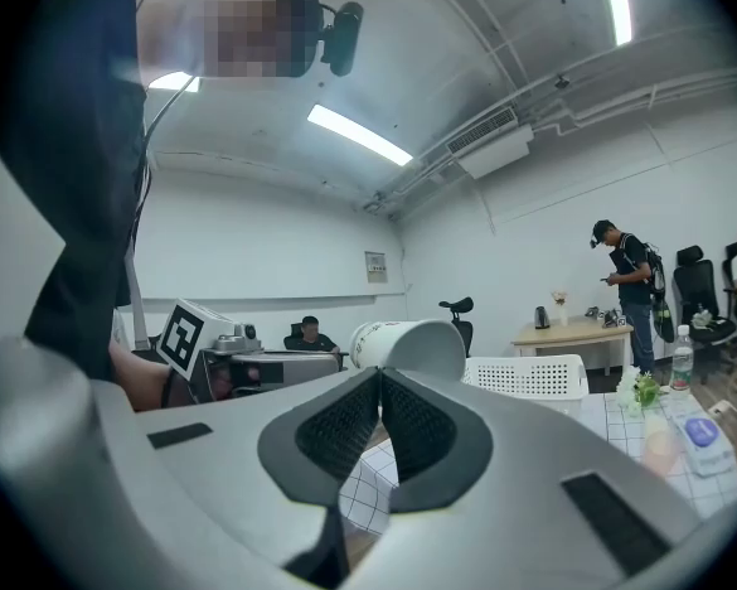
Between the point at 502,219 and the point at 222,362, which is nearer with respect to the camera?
the point at 222,362

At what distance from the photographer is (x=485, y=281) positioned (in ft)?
8.11

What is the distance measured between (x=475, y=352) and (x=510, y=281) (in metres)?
1.19

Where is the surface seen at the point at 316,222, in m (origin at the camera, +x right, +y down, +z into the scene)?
(-0.845, -1.159, 2.907)

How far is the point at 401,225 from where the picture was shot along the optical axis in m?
3.81

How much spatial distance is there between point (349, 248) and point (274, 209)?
1.36m

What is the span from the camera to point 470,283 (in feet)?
8.77

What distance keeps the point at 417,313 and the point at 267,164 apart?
134.57 inches

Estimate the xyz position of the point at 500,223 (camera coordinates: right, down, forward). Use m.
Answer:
(1.851, -0.982, 2.208)

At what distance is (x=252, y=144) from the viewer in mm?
1850

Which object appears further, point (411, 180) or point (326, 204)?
point (326, 204)

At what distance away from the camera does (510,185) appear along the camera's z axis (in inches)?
78.89

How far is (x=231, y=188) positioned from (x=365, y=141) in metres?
2.02

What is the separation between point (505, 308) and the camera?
2.25 meters

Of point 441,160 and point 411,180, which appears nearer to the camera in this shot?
point 441,160

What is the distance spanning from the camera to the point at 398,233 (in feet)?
12.71

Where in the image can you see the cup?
(416, 344)

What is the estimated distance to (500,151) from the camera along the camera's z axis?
1653mm
